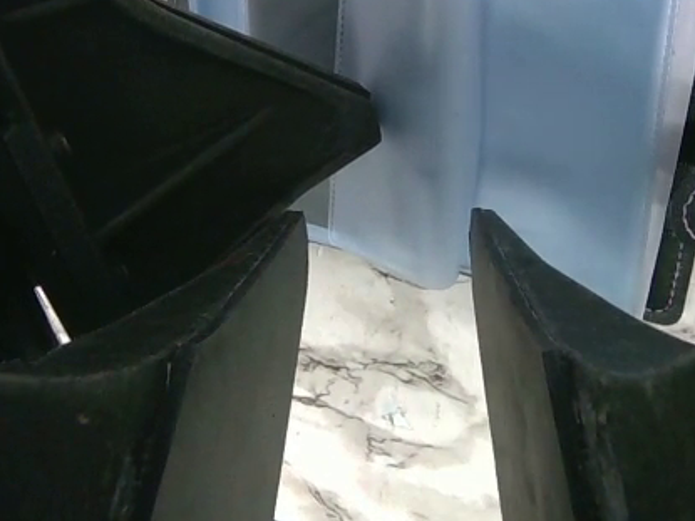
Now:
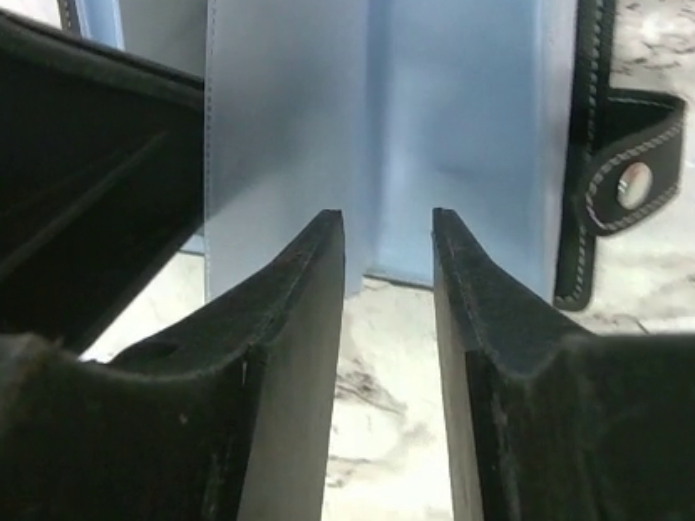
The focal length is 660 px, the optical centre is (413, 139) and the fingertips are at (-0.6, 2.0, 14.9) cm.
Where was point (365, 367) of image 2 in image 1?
[439, 357]
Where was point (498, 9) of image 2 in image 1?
[622, 18]
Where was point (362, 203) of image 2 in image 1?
[465, 200]
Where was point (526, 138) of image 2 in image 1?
[637, 150]
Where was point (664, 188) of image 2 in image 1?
out of view
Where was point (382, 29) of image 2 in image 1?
[497, 29]
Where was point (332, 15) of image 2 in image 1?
[449, 13]
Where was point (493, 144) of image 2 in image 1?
[600, 153]
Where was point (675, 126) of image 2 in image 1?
out of view
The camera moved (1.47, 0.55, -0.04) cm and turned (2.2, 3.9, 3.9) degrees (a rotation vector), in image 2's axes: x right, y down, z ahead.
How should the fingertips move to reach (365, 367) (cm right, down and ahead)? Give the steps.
Match in image 1: (439, 357)
Lens distortion: small
With the camera's turn undone = (439, 357) rotated by (-2.2, -3.9, -3.9) degrees = (410, 384)
Shift in x = 410 − 365 = 45 px
Pixels from centre = 410 − 413 = -3 px
Depth = (focal length × move right − pixels from centre × move ahead) ÷ shift = (660 × 1.47 − (-3) × (-0.04)) ÷ 45 = (970.2 − 0.12) ÷ 45 = 970.08 ÷ 45 = 21.6 cm
Right of the camera = (x − centre x) × depth ÷ focal length = (365 − 413) × 21.6 ÷ 660 = -1.6 cm
Down from the camera = (y − centre y) × depth ÷ focal length = (367 − 139) × 21.6 ÷ 660 = 7.5 cm
Offset = (right, down, depth) − fingertips = (-1.6, 7.5, 21.6) − (-0.6, 2.0, 14.9) = (-1.0, 5.5, 6.7) cm
If I closed now, would that point be between the fingertips? no
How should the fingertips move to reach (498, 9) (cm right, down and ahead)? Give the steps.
Match in image 1: (622, 18)
Lens distortion: small
With the camera's turn undone = (622, 18) rotated by (-2.2, -3.9, -3.9) degrees = (565, 34)
Shift in x = 565 − 498 = 67 px
Pixels from centre = 565 − 413 = 152 px
Depth = (focal length × move right − pixels from centre × move ahead) ÷ shift = (660 × 1.47 − 152 × (-0.04)) ÷ 67 = (970.2 − (-6.08)) ÷ 67 = 976.28 ÷ 67 = 14.6 cm
Right of the camera = (x − centre x) × depth ÷ focal length = (498 − 413) × 14.6 ÷ 660 = 1.9 cm
Down from the camera = (y − centre y) × depth ÷ focal length = (9 − 139) × 14.6 ÷ 660 = -2.9 cm
Offset = (right, down, depth) − fingertips = (1.9, -2.9, 14.6) − (-0.6, 2.0, 14.9) = (2.5, -4.9, -0.3) cm
If I closed now, would that point be between the fingertips? no
